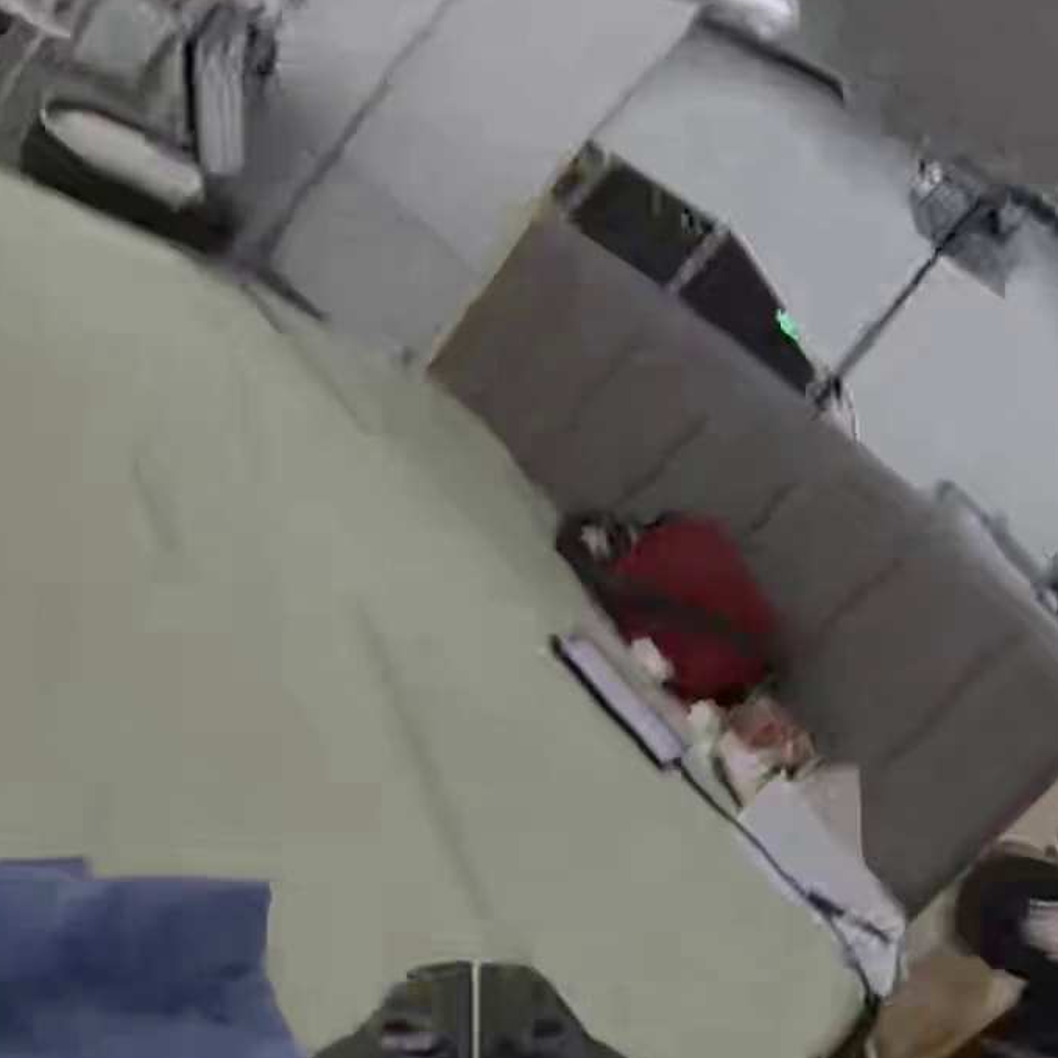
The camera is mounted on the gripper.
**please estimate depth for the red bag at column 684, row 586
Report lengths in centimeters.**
~102.4 centimeters.

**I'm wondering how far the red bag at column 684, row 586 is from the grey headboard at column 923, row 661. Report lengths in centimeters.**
~29.9 centimeters.

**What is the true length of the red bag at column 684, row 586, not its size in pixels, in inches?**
~9.2 inches.

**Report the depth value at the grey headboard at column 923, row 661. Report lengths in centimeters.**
~95.2 centimeters.

